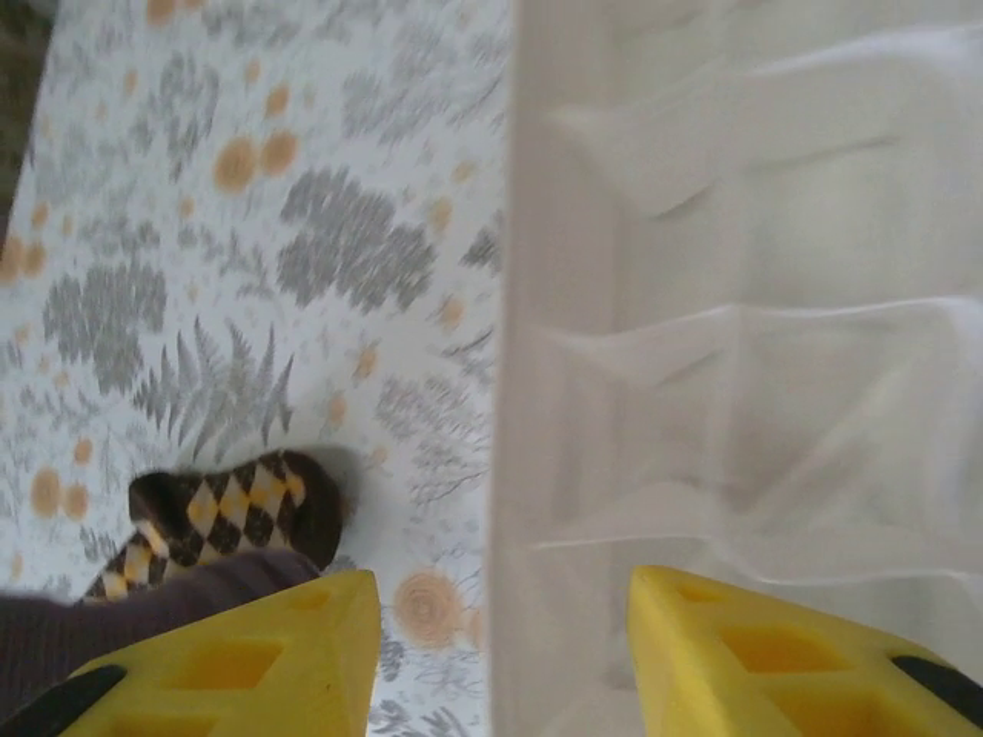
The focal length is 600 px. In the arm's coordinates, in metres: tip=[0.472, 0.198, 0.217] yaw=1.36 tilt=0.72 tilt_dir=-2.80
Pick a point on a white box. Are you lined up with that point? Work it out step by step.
White box: pixel (753, 309)
Going straight down, the gripper lands at: (683, 504)
Error right in the image ~ 0.036 m
Error up in the image ~ 0.086 m
Image right, in the arm's axes = (cos(yaw), sin(yaw)) = (cos(1.36), sin(1.36)) = (0.209, 0.978)
Image up, in the arm's axes = (-sin(yaw), cos(yaw)) = (-0.978, 0.209)
Move = error right * image right + error up * image up = 0.036 * (0.209, 0.978) + 0.086 * (-0.978, 0.209) = (-0.077, 0.053) m
New position = tip + move = (0.472, 0.198) + (-0.077, 0.053) = (0.395, 0.251) m
Length of the move = sqrt((-0.077)**2 + 0.053**2) = 0.093 m
Lined up (within 0.02 m)? 0.093 >= 0.02, so no
